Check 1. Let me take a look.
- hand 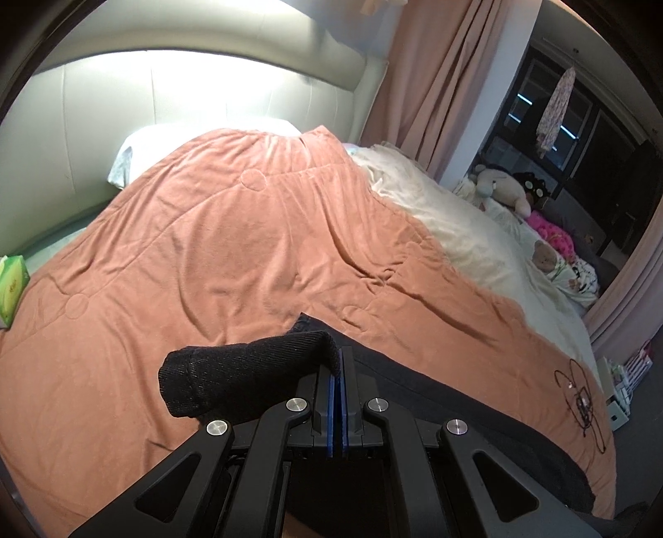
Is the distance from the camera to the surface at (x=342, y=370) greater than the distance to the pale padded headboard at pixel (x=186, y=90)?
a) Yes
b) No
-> b
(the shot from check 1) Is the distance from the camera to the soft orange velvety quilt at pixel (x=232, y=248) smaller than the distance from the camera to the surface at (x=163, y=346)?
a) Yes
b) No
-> b
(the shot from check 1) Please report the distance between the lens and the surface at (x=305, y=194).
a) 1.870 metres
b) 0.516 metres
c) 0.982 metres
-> b
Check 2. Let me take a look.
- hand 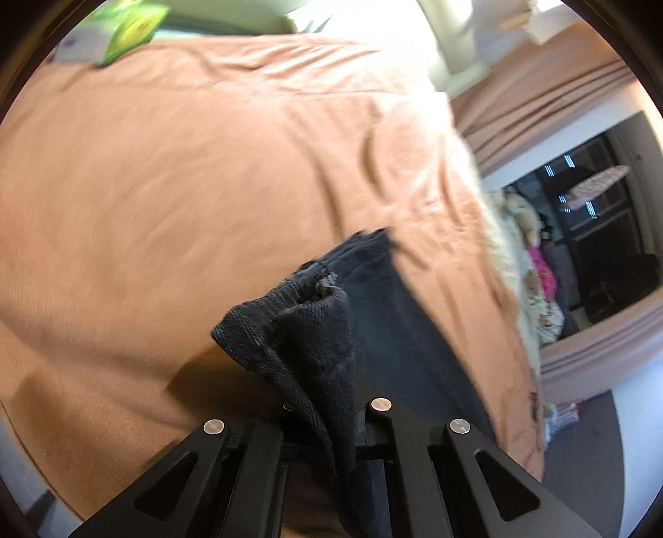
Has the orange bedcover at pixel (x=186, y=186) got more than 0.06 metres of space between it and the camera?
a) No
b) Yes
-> b
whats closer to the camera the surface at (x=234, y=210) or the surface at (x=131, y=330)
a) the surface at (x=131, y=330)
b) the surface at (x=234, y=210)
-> a
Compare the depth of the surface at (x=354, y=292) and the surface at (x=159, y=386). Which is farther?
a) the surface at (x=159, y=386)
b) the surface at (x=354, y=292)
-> b
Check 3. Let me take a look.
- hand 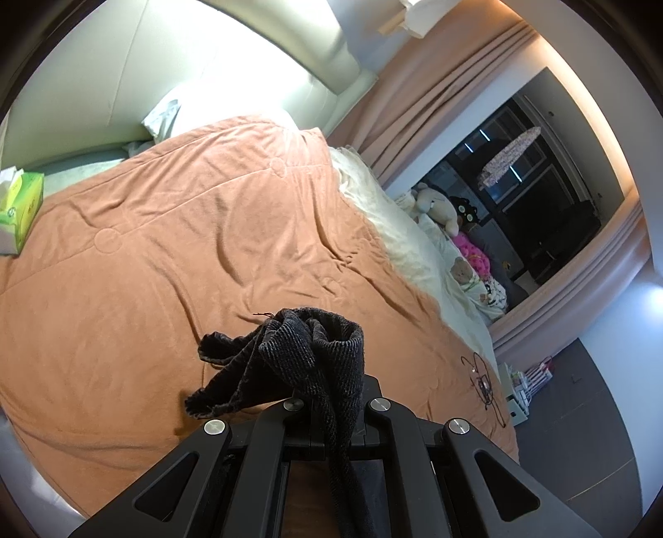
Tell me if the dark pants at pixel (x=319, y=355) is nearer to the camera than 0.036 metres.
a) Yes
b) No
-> b
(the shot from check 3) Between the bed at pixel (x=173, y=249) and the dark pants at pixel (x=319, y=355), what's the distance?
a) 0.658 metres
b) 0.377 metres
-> b
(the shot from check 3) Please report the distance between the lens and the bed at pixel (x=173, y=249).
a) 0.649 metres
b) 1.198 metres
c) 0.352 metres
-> c
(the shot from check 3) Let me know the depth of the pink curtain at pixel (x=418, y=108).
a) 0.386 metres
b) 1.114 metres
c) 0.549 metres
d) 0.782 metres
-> b
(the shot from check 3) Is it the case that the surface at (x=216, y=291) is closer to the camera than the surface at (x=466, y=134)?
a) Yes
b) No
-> a
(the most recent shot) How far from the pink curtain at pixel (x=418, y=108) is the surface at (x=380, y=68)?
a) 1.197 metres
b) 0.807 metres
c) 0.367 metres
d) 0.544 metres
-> c
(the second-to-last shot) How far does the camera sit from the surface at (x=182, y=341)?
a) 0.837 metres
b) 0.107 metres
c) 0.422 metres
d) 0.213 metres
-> b
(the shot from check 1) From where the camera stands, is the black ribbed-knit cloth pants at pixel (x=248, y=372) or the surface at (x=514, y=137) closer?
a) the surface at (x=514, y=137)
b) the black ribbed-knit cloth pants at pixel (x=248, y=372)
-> b
